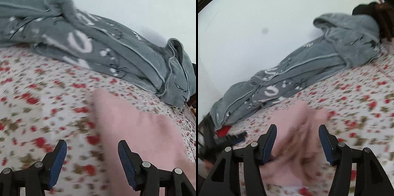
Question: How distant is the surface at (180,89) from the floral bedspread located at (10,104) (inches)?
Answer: 27.5 inches

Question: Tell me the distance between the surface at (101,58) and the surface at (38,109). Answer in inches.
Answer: 11.4 inches

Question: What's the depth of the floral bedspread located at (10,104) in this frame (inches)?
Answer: 6.8 inches

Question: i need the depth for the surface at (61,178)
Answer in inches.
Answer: 4.8 inches

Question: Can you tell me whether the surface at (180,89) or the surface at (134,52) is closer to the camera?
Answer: the surface at (134,52)

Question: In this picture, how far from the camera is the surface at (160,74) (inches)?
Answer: 19.3 inches

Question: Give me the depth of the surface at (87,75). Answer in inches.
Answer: 14.8 inches

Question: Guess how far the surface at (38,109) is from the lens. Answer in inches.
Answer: 7.8 inches

